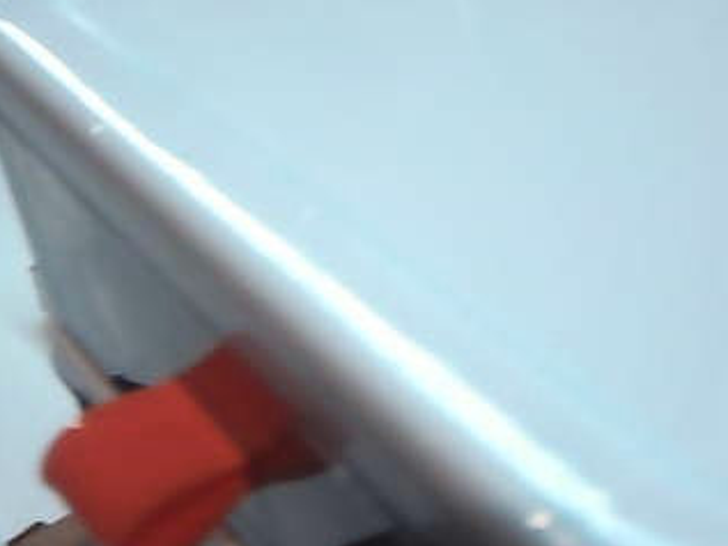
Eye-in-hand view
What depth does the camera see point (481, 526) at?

About 6.4 cm

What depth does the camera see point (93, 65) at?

About 10.0 cm

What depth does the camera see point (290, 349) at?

About 7.6 cm

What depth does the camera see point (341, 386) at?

About 7.2 cm

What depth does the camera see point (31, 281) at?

About 47.9 cm

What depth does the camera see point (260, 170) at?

About 8.6 cm

